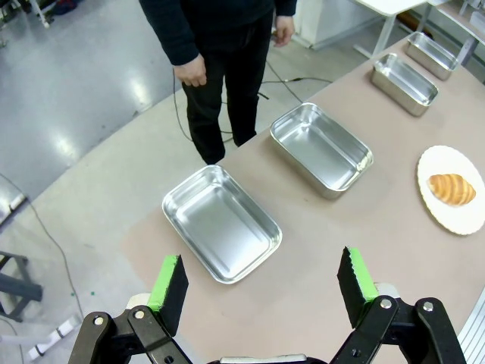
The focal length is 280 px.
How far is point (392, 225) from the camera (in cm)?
47.4
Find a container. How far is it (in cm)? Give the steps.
Position in the image: (322, 151)
Edges: (286, 114), (355, 181)
Apparent size = √((355 − 286)² + (181 − 114)²) = 96 px
Physical size ≈ 18.8 cm
Distance from the camera = focal length × physical size / apparent size = 280 × 18.8 / 96 = 54.8 cm
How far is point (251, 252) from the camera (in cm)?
45.9
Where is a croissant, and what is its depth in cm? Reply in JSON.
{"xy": [452, 189], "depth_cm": 46.3}
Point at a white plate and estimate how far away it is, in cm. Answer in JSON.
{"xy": [464, 220], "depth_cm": 45.9}
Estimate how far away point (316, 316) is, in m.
0.408
